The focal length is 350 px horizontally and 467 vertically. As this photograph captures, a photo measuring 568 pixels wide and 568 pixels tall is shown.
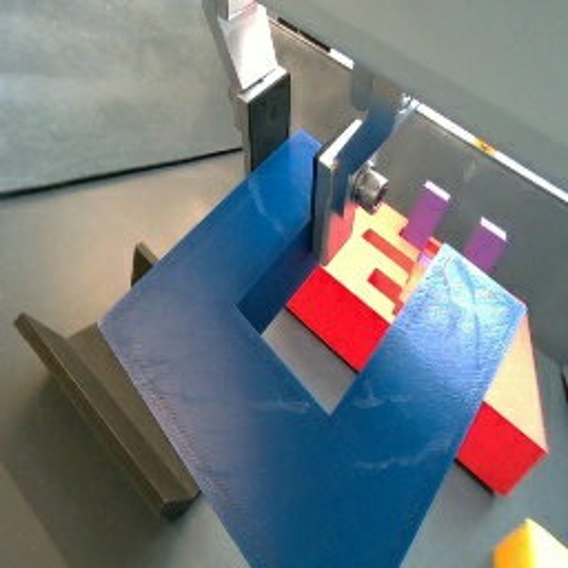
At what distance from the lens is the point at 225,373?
0.148 metres

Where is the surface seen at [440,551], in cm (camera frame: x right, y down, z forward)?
(11.4, 14.1, 24.0)

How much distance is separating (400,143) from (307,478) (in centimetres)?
51.5

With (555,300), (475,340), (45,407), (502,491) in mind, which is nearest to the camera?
(475,340)

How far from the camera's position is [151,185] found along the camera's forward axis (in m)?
0.412

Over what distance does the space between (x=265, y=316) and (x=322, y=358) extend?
152 millimetres

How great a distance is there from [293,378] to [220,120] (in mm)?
471

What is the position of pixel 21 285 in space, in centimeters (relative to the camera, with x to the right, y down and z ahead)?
(-19.1, 0.1, 25.6)

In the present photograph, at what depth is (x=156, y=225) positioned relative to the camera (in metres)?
0.366

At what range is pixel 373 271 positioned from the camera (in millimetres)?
355

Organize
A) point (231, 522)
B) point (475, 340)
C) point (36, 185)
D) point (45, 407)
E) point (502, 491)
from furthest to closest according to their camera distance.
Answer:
point (36, 185), point (502, 491), point (45, 407), point (475, 340), point (231, 522)

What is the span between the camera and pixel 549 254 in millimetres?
484

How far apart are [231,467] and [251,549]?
0.022m

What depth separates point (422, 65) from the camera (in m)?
0.091

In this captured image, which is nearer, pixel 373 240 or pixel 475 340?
pixel 475 340

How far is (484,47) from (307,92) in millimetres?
571

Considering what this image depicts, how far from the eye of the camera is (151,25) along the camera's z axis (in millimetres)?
464

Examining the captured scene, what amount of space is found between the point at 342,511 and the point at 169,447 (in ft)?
0.414

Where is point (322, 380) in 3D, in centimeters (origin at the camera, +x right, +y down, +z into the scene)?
(4.0, 6.4, 30.6)

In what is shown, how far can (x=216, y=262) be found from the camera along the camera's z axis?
0.171m

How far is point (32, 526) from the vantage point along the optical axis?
0.553ft

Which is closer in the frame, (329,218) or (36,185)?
(329,218)

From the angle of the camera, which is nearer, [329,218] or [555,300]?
[329,218]
